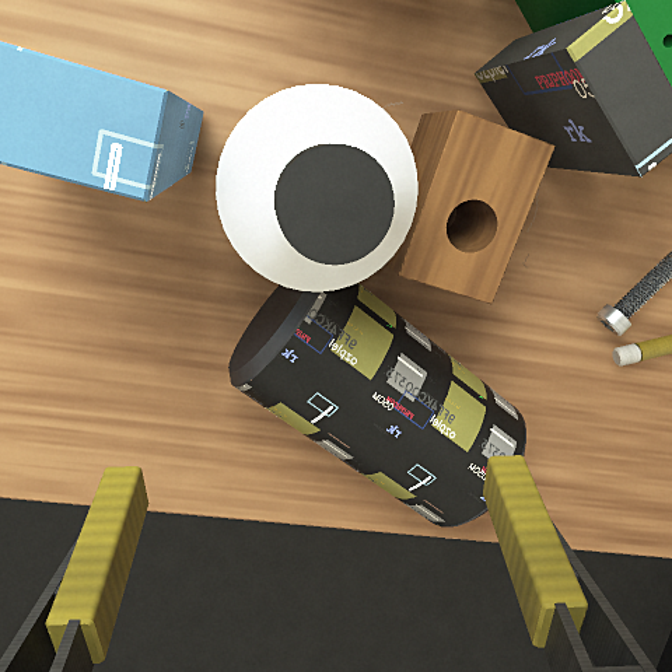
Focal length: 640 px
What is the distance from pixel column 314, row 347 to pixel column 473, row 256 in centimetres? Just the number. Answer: 7.3
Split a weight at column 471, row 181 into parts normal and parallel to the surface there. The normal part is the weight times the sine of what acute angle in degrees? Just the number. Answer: 90
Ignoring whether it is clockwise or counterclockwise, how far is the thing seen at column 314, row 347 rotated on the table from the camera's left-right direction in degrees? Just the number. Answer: 40
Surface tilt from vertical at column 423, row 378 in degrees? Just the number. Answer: 50
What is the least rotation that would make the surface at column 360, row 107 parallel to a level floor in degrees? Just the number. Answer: 55
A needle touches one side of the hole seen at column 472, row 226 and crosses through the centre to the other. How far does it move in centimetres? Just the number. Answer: 2.1
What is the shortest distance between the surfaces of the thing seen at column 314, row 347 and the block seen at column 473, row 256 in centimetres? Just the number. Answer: 1.3
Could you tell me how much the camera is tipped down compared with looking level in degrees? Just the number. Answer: 71
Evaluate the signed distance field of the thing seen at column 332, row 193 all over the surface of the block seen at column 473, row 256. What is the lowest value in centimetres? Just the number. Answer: 1.3
